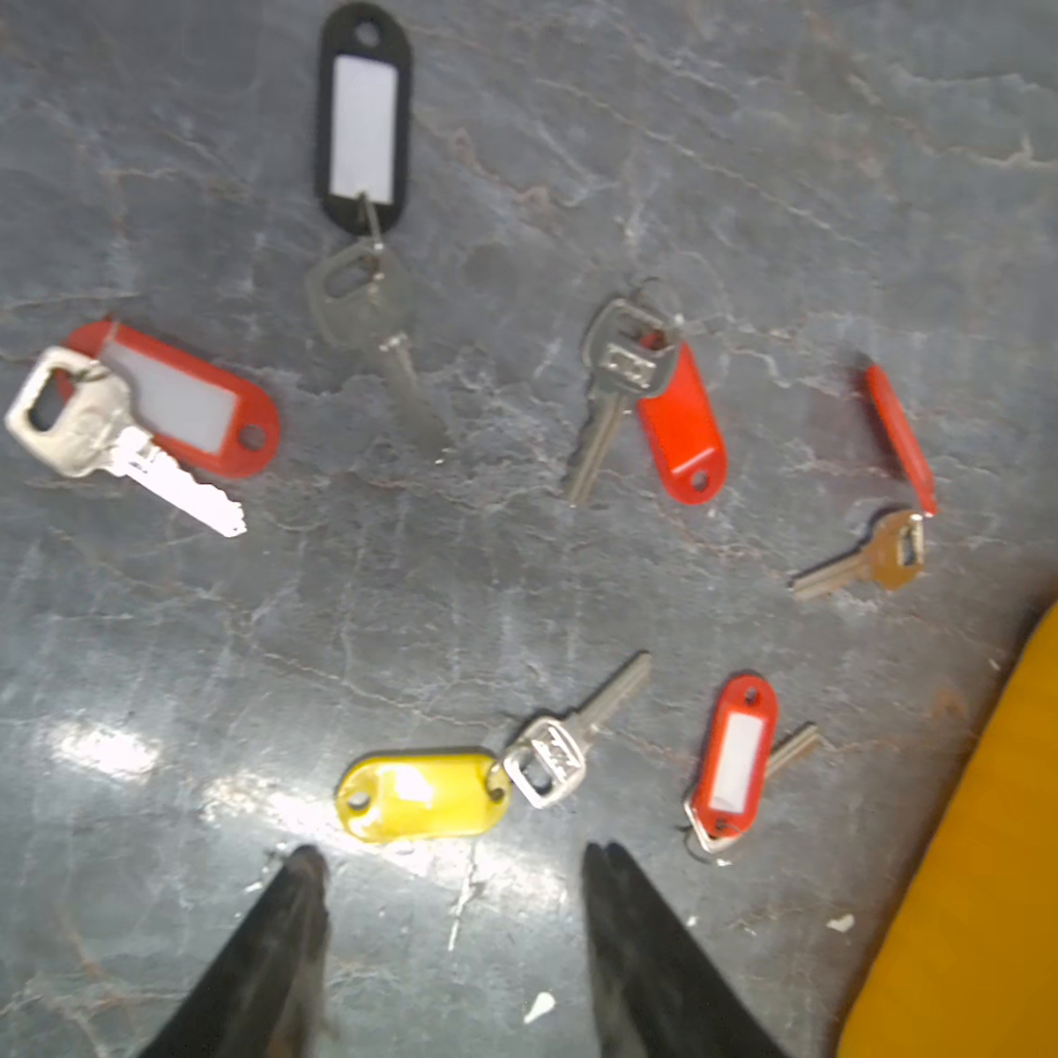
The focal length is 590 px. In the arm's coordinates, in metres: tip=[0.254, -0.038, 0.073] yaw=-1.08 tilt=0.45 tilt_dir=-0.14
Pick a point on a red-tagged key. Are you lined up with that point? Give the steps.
Red-tagged key: at (210, 416)
Where the gripper would land: (386, 702)
Gap right in the picture ≈ -0.041 m
Gap up in the picture ≈ 0.071 m
Picture right, in the arm's axes = (cos(yaw), sin(yaw)) = (cos(-1.08), sin(-1.08)) = (0.471, -0.882)
Picture up, in the arm's axes = (-sin(yaw), cos(yaw)) = (0.882, 0.471)
Move = gap right × picture right + gap up × picture up = -0.041 × (0.471, -0.882) + 0.071 × (0.882, 0.471) = (0.043, 0.070) m
Goal = tip + move = (0.254, -0.038) + (0.043, 0.070) = (0.297, 0.032) m
Distance to move = √(0.043² + 0.070²) = 0.082 m
Lined up (within 0.02 m)? 0.082 ≥ 0.02, so no
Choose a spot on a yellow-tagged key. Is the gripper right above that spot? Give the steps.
Yellow-tagged key: at (439, 795)
Where the gripper would land: (386, 702)
Gap right in the picture ≈ 0.015 m
Gap up in the picture ≈ -0.026 m
Picture right, in the arm's axes = (cos(yaw), sin(yaw)) = (cos(-1.08), sin(-1.08)) = (0.471, -0.882)
Picture up, in the arm's axes = (-sin(yaw), cos(yaw)) = (0.882, 0.471)
Move = gap right × picture right + gap up × picture up = 0.015 × (0.471, -0.882) + (-0.026) × (0.882, 0.471) = (-0.016, -0.025) m
Goal = tip + move = (0.254, -0.038) + (-0.016, -0.025) = (0.238, -0.063) m
Distance to move = √((-0.016)² + (-0.025)²) = 0.030 m
Lined up (within 0.02 m)? 0.030 ≥ 0.02, so no
